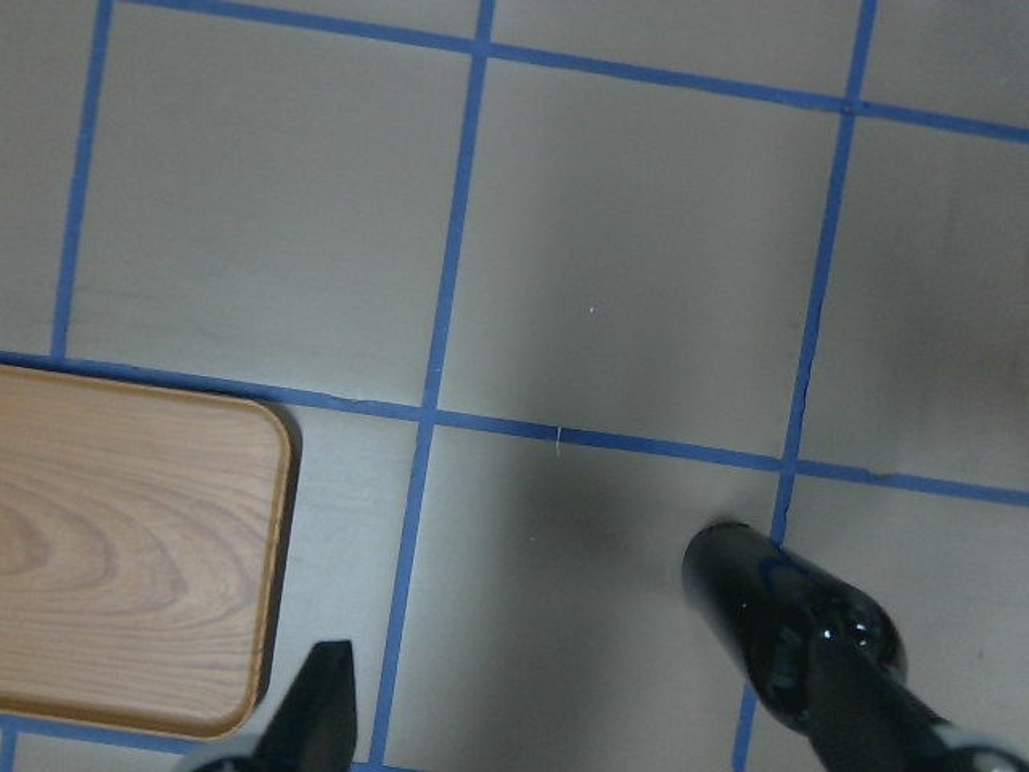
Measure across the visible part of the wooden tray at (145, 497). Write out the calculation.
Actual size ≈ 22.3 cm
Edges: (107, 723), (151, 389)
Size in pixels = √((151 - 107)² + (723 - 389)²) = 337 px
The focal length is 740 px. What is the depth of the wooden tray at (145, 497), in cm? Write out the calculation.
Distance = focal length · actual size / size in pixels = 740 · 22.3 / 337 = 49.0 cm
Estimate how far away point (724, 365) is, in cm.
49.3
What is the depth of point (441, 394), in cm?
48.9
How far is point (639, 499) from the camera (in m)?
0.49
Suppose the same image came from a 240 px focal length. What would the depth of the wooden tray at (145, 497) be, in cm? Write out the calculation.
Distance = focal length · actual size / size in pixels = 240 · 22.3 / 337 = 15.9 cm
